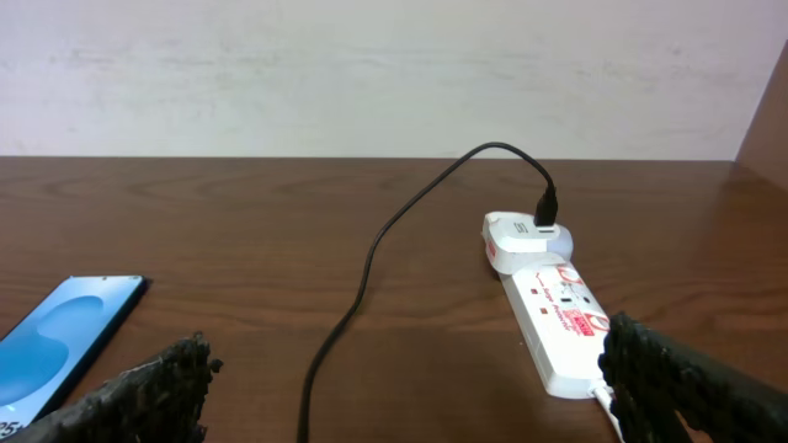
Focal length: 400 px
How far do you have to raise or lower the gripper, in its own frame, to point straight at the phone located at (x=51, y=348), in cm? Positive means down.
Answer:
13.5
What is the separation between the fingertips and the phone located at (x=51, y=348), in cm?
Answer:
32.2
